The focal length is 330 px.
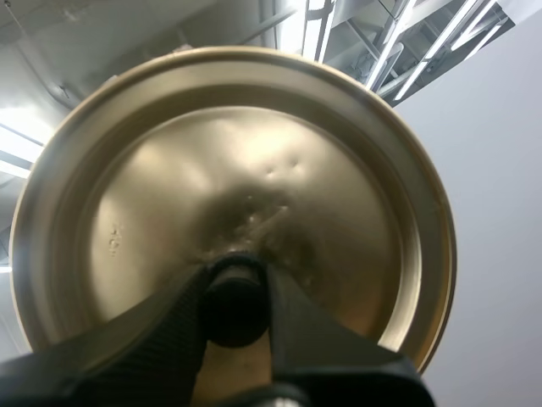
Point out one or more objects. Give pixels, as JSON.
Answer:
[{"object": "brass-coloured lid", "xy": [254, 170]}]

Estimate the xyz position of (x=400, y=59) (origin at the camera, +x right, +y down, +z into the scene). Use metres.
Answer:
(1.372, -1.583, 3.623)

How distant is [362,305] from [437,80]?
38.8 cm

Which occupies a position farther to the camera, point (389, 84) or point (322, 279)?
point (389, 84)

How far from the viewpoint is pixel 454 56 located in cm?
370.1

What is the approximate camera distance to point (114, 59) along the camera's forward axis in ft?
5.39

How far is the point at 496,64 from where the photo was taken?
44.4 cm

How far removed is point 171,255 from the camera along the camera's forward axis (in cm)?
15.0

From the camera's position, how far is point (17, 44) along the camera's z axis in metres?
1.41

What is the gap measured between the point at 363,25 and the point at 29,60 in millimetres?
2918

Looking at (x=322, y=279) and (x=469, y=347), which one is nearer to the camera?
(x=322, y=279)

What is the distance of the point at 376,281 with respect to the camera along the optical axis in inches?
6.13

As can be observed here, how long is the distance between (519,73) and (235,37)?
70.17 inches

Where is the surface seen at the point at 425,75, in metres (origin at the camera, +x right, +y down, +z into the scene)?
(1.694, -1.446, 3.729)

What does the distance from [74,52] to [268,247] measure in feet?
5.96

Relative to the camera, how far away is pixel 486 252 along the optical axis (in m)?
0.41

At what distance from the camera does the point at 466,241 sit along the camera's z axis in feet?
1.36

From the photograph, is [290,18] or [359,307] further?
[290,18]
